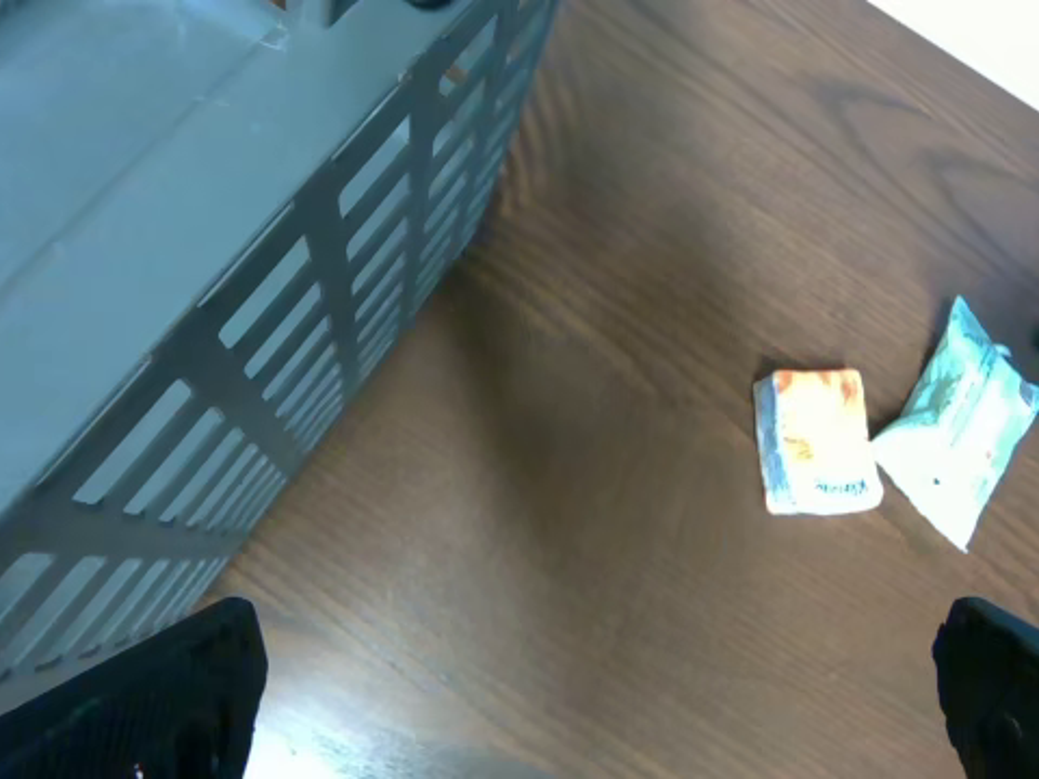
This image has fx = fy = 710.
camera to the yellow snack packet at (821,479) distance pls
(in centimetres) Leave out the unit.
36.1
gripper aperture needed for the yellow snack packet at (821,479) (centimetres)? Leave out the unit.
5.6
